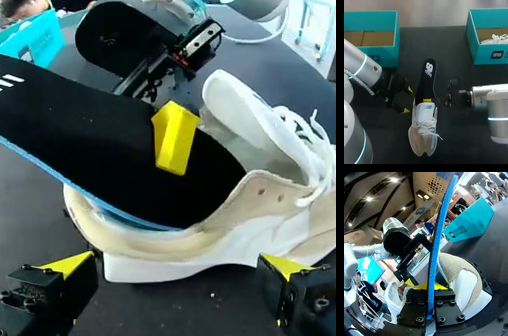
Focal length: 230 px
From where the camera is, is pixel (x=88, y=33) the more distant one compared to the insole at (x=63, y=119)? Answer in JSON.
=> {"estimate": true}
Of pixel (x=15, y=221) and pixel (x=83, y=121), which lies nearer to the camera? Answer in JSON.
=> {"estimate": "pixel (x=83, y=121)"}
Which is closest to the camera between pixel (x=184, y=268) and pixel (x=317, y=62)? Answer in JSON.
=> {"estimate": "pixel (x=184, y=268)"}
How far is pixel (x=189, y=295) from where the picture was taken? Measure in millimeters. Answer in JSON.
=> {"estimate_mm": 167}
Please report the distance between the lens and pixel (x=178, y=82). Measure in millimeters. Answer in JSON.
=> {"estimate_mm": 158}
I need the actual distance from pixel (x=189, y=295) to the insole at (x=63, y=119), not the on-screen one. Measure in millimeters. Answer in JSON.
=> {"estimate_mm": 163}
